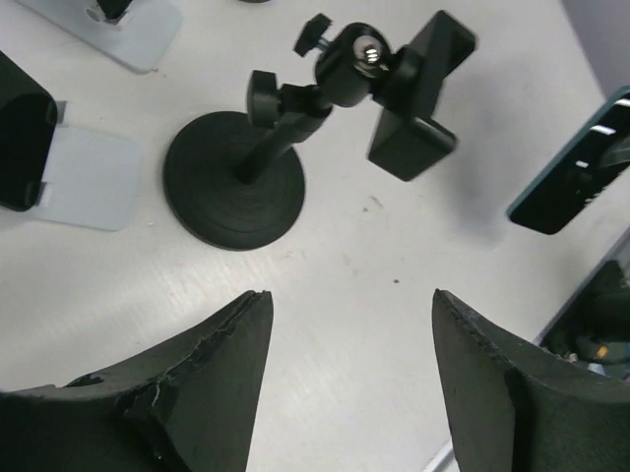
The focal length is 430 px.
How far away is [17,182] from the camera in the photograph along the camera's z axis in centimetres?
23.8

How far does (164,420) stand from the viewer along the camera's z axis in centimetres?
6.9

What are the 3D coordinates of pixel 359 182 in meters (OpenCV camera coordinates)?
(0.043, -0.051, 0.405)

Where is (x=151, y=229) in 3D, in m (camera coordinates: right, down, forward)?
(-0.118, -0.005, 0.320)

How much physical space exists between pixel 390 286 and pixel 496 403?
1.075 ft

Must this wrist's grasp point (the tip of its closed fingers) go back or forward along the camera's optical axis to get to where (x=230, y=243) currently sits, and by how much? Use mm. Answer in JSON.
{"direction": "forward", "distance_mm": 187}

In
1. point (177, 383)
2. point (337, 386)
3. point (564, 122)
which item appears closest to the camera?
point (177, 383)

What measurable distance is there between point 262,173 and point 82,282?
0.469 feet

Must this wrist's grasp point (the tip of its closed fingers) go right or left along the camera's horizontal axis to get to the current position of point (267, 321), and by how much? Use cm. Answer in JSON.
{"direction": "left", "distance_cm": 2.8}

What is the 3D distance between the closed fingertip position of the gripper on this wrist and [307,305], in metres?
0.218

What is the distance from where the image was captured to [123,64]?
1.077 feet

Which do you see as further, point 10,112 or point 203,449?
point 10,112

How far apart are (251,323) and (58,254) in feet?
0.755

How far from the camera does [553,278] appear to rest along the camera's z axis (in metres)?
0.507

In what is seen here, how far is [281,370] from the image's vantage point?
1.127 ft

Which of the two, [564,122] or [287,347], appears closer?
[287,347]

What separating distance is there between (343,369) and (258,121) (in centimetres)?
23.5

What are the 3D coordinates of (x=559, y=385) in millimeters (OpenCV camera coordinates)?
(37, 23, 61)

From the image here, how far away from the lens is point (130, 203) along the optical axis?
1.035ft

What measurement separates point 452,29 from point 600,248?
0.519 metres

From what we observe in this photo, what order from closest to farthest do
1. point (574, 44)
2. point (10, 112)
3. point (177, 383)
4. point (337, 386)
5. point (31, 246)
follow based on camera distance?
point (177, 383) → point (10, 112) → point (31, 246) → point (337, 386) → point (574, 44)

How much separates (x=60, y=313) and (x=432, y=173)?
349mm

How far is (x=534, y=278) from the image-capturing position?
1.609 ft

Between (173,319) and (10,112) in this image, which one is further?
(173,319)

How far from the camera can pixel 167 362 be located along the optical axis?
0.083 meters

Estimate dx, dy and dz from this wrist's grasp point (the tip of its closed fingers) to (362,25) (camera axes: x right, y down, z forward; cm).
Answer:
(0.7, -10.7, 2.6)

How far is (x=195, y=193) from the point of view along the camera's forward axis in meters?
0.327
